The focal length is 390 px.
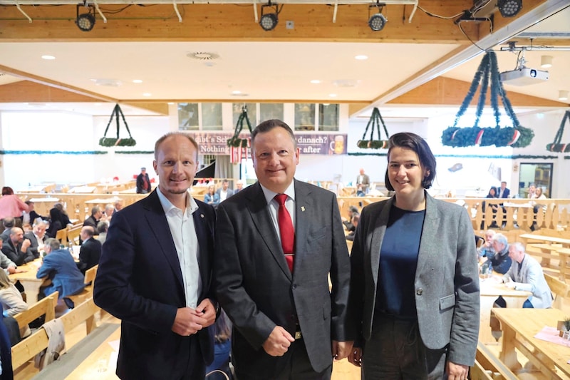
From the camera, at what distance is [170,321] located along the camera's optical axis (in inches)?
63.5

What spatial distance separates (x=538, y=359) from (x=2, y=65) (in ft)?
21.7

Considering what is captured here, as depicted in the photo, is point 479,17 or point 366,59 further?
point 366,59

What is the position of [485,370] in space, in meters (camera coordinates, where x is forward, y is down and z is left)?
(2.35, 1.08, -1.21)

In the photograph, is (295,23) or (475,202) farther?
(475,202)

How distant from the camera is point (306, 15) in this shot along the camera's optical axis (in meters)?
3.57

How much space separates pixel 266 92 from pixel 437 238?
636cm

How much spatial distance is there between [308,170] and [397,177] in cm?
1399

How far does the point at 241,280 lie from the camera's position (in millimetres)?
1598

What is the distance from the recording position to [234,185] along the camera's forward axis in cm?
1593

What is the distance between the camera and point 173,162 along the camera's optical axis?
1.71 m

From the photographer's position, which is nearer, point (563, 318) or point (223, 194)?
point (563, 318)

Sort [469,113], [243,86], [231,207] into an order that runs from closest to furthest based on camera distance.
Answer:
[231,207] < [243,86] < [469,113]

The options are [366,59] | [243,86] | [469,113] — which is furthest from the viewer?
[469,113]

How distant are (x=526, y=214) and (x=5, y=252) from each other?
1068cm

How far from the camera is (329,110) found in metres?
15.1

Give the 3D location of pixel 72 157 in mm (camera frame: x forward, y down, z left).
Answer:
(17047, -1399, 9283)

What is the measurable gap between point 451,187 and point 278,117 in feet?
24.9

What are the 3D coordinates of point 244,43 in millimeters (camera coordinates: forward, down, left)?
(3951, -1485, 414)

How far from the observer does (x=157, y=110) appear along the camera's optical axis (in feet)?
40.4

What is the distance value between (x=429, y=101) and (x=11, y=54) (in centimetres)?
734

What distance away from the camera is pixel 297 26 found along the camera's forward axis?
11.8ft

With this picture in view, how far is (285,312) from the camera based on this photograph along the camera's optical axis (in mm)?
1609
